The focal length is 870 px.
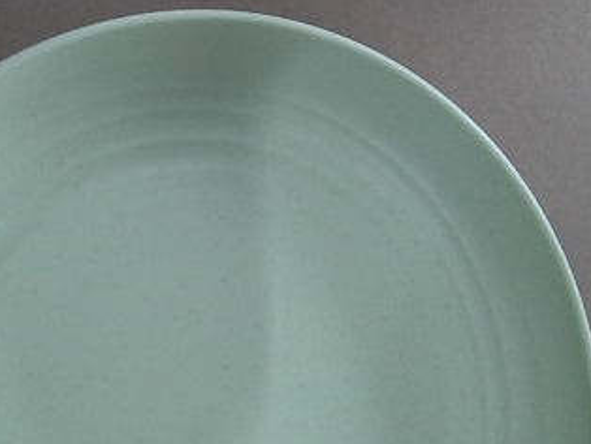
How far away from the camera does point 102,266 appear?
9.40 inches

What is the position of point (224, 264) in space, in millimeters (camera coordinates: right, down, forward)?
(-21, 12, 254)

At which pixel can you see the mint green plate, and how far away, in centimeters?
[166, 273], 24.6 centimeters

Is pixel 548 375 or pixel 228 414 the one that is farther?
pixel 548 375

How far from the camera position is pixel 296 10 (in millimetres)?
276

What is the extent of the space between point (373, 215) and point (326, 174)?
0.020 m

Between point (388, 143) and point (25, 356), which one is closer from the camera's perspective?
point (25, 356)

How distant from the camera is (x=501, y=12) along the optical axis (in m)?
0.308

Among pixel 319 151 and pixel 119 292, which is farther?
pixel 319 151

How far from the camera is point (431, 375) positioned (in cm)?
27.5

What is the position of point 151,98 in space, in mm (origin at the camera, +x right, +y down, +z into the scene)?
(-40, -34, 239)

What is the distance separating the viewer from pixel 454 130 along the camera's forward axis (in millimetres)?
267

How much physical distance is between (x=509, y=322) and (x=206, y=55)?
124 millimetres

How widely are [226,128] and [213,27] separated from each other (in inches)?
1.24

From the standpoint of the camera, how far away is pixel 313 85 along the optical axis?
10.03 inches

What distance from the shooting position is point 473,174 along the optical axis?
0.271m

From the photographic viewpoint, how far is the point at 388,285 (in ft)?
0.893

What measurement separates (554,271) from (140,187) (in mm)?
128
